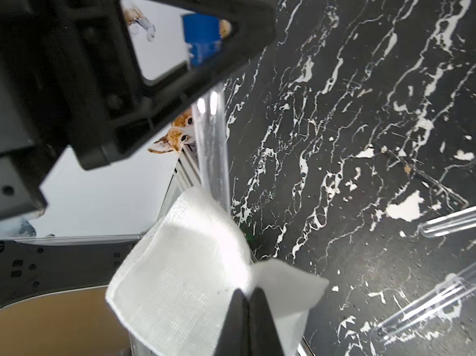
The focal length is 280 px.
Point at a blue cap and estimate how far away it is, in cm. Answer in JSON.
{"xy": [201, 26], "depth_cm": 10.4}
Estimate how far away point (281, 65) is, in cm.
48.5
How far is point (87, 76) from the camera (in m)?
0.08
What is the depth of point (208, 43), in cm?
10.6
